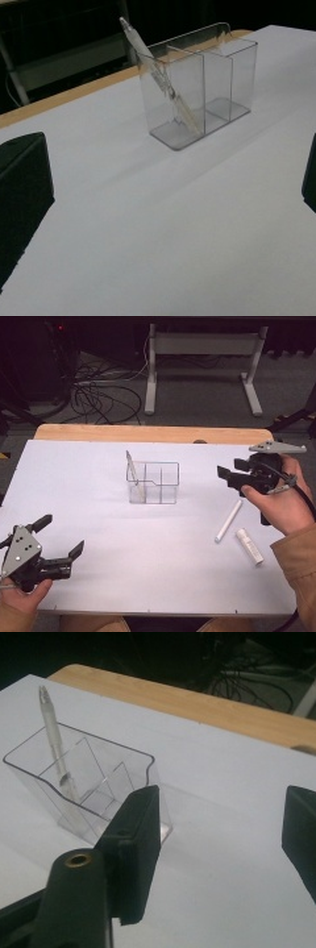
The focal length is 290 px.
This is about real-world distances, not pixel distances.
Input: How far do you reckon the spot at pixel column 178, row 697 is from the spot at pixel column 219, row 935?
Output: 39.4 centimetres
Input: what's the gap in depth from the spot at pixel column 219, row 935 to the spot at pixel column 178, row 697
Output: 27.5 centimetres
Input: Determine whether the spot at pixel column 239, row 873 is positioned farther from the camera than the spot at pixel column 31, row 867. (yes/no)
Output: no
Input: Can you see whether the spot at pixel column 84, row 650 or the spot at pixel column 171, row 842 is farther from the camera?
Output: the spot at pixel column 84, row 650
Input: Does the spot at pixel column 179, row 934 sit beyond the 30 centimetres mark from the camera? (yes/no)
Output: no
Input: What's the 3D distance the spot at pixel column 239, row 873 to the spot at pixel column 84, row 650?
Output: 130.9 centimetres
